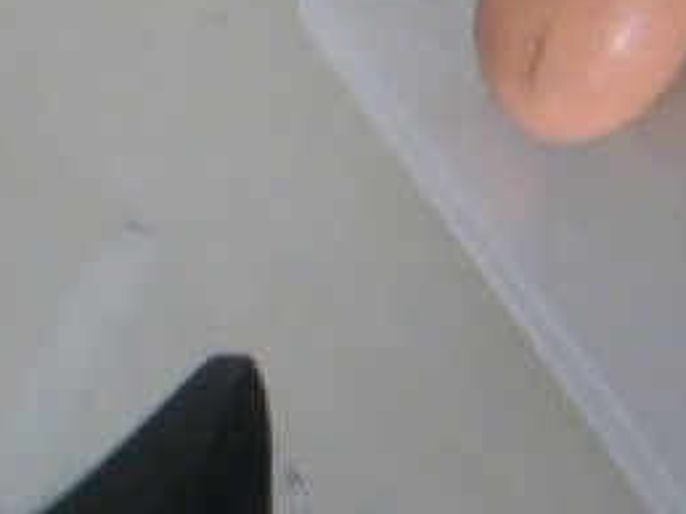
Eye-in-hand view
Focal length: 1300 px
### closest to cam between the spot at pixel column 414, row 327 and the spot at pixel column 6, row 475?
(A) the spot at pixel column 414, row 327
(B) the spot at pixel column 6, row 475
(A)

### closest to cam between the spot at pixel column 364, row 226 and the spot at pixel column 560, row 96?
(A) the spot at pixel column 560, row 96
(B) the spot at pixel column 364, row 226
(A)

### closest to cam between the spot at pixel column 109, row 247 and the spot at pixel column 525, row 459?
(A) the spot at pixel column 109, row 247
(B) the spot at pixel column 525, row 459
(B)

